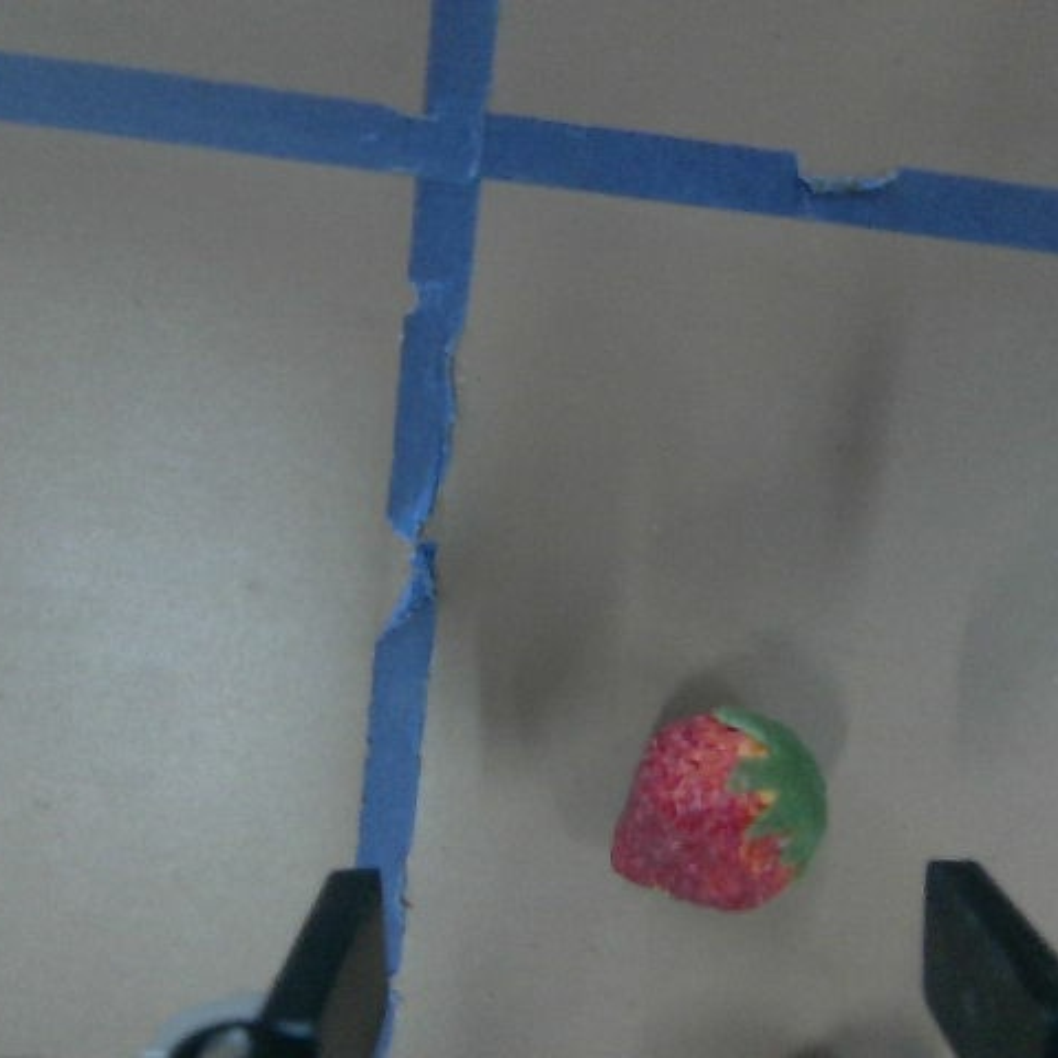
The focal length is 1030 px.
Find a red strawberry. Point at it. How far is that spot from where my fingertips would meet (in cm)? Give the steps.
Where the fingertips would meet: pixel (649, 901), depth ≈ 16.0 cm
Red strawberry: pixel (724, 821), depth ≈ 15.6 cm
Forward = object depth − fingertip depth = 15.6 − 16.0 = -0.4 cm
Right of the fingertips ≈ 1.1 cm
Down from the fingertips ≈ -1.4 cm
Distance = √(forward² + right² + down²) = √((-0.4)² + 1.1² + (-1.4)²) = 1.8 cm
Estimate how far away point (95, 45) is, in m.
0.151
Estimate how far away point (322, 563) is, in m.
0.171
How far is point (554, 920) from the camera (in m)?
0.189
